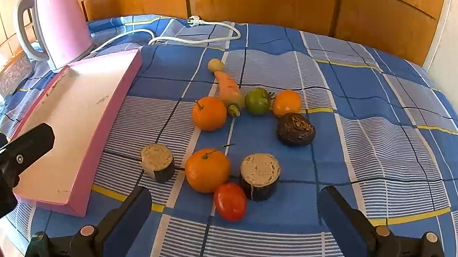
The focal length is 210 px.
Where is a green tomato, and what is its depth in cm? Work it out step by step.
Position in the image: (256, 99)
Opposite edges: (258, 87), (258, 115)
Size in pixels = 115 - 87 = 28 px
Actual size: about 3.2 cm
Distance = focal length * actual size / size in pixels = 210 * 3.2 / 28 = 24.0 cm
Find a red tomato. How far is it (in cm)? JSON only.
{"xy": [229, 196], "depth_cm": 15.0}
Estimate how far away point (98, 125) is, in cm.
18.9
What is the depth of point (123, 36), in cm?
44.2
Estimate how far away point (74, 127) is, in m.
0.22
